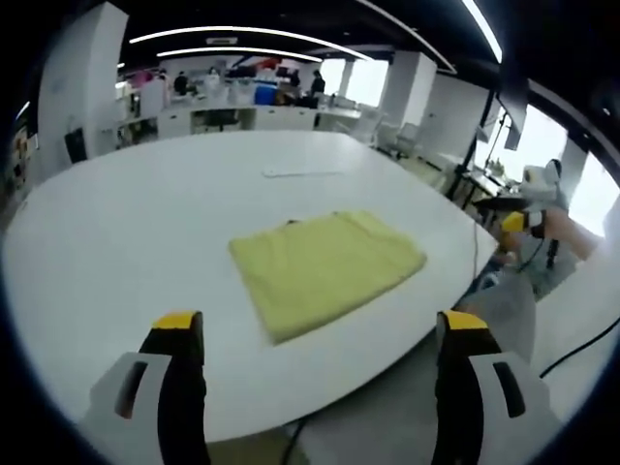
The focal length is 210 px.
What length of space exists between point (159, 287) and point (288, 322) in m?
0.221

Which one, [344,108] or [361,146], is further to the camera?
[344,108]

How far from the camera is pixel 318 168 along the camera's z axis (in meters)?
0.737

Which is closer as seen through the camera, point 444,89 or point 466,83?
point 466,83

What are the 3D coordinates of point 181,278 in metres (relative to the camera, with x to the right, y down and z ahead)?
(-0.227, 0.084, 0.280)

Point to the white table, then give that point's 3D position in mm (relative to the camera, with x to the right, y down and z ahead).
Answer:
(146, 213), at (-416, -35, 370)

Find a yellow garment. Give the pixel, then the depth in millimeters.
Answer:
(325, 268), 362 millimeters

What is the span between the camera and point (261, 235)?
0.396 m

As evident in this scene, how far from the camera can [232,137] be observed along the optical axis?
89.9cm

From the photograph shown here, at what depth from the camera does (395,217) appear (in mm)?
565

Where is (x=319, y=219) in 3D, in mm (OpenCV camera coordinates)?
(2, -20, 476)

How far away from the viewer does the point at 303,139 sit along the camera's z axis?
1.028 meters

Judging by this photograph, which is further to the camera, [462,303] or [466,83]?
[466,83]

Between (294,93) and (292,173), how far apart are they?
230.7cm

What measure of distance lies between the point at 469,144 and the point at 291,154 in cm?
485.7

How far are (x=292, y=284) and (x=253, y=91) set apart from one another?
2.532m

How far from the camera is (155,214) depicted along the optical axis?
1.231 ft

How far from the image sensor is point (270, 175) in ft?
2.019

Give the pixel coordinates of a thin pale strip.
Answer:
(302, 174)

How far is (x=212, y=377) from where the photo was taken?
18.0cm
